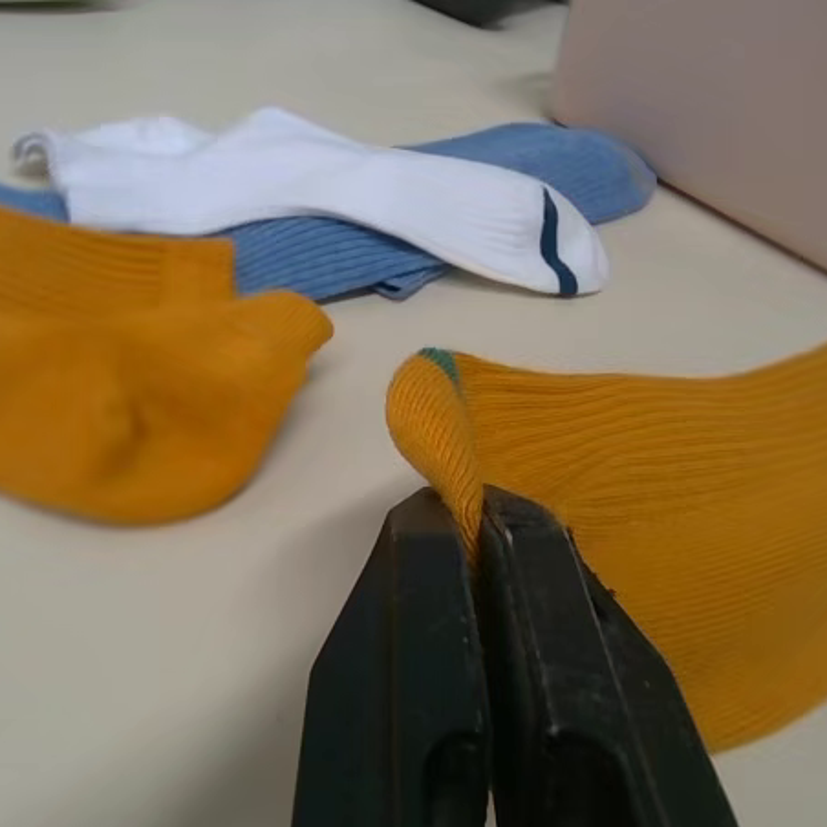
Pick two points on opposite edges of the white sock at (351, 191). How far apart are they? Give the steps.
Physical size ≈ 20.6 cm
Opposite edges: (17, 144), (589, 225)
Size in pixels = √((589 - 17)² + (225 - 144)²) = 578 px
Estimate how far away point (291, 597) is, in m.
0.149
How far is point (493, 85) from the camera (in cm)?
42.5
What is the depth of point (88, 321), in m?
0.177
